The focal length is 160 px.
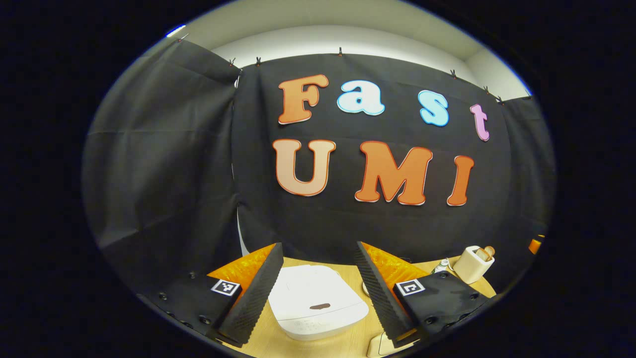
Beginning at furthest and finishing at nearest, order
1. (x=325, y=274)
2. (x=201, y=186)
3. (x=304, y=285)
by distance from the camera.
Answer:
1. (x=201, y=186)
2. (x=325, y=274)
3. (x=304, y=285)

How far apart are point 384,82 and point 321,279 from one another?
0.999 m

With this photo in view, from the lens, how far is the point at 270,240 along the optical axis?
2.973ft

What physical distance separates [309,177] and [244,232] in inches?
23.54

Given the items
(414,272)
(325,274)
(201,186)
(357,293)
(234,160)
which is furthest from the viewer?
(234,160)

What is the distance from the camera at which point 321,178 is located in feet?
2.475

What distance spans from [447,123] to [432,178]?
354 mm

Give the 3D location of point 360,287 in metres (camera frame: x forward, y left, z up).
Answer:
(0.517, -0.179, -0.518)

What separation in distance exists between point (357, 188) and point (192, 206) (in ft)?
2.538

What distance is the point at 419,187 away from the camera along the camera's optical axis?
65.0 centimetres

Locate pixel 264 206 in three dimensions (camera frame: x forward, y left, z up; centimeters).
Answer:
(87.5, 31.4, -16.9)

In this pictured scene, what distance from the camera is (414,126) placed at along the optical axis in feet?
2.042

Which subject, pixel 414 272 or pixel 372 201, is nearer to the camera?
pixel 414 272

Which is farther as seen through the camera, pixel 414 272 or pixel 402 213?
pixel 402 213

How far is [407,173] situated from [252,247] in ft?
3.429

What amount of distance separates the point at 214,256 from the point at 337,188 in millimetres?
777

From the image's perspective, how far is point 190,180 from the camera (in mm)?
533

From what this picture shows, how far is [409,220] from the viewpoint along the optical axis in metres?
0.680

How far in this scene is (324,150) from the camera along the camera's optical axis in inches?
28.67

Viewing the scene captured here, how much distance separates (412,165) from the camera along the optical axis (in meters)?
0.645

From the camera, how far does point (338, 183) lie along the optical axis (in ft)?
2.421

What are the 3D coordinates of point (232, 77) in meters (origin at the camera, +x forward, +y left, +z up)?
(0.687, 0.550, 0.749)

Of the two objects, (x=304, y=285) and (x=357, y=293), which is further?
(x=357, y=293)
